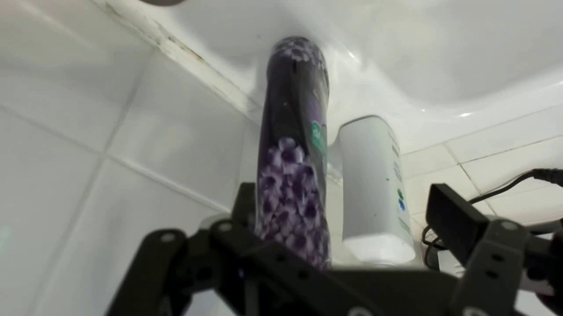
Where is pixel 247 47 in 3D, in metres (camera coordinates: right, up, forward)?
(-0.030, 0.095, 0.276)

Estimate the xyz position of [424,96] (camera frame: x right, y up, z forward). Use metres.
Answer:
(0.136, 0.060, 0.310)

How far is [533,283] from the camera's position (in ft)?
0.374

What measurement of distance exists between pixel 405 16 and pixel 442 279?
0.217 m

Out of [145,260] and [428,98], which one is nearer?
[145,260]

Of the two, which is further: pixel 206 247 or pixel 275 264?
pixel 206 247

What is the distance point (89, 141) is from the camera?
0.211 m

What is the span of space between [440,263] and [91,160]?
57.9 cm

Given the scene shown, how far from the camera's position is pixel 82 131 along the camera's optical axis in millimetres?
209

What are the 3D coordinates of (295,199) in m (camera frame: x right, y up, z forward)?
(0.007, -0.024, 0.185)

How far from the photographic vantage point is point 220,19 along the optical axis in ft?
0.840

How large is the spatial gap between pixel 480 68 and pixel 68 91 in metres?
0.321

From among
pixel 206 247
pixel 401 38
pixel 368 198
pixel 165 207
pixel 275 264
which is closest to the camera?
pixel 275 264

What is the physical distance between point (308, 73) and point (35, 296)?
0.208m

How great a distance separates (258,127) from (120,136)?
14.9 cm

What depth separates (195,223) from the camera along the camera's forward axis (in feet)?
0.821

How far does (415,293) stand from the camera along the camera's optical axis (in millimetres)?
86

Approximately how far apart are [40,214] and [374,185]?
24.5cm

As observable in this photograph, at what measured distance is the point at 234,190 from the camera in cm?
29.1

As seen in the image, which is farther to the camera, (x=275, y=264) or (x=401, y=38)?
(x=401, y=38)

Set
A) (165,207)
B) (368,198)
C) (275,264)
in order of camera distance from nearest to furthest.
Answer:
(275,264)
(165,207)
(368,198)

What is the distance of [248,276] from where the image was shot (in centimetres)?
9.4

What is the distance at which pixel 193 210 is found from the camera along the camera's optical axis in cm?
25.2
